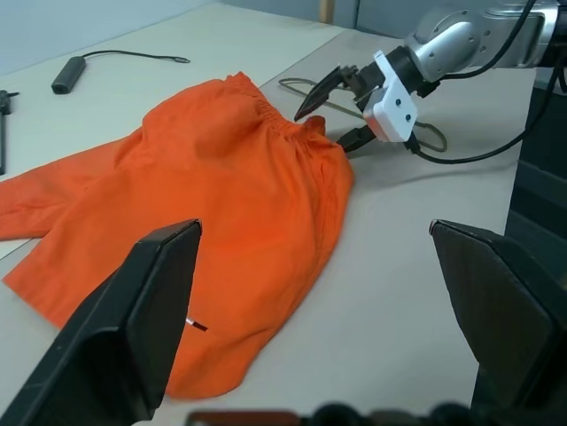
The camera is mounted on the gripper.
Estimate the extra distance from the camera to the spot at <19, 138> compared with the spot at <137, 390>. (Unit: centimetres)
37 cm
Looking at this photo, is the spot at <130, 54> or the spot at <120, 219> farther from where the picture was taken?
the spot at <130, 54>
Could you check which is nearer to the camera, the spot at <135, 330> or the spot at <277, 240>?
the spot at <135, 330>
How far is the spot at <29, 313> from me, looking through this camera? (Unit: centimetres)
27 cm
